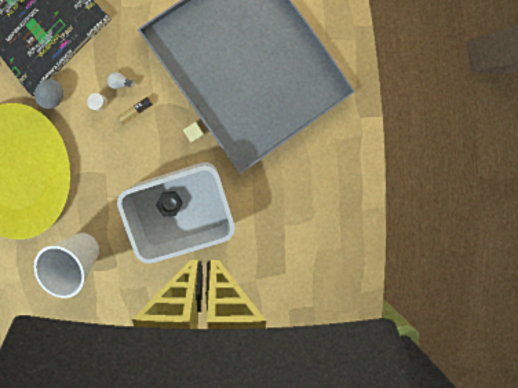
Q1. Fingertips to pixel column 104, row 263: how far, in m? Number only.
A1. 0.402

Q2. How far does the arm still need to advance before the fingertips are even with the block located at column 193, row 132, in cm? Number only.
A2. 32.3

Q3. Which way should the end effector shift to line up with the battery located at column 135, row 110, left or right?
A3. left

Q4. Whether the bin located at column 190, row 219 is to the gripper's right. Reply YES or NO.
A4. NO

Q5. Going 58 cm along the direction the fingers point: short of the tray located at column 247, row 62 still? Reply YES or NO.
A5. NO

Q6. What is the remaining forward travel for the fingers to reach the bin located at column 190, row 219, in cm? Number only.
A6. 28.7

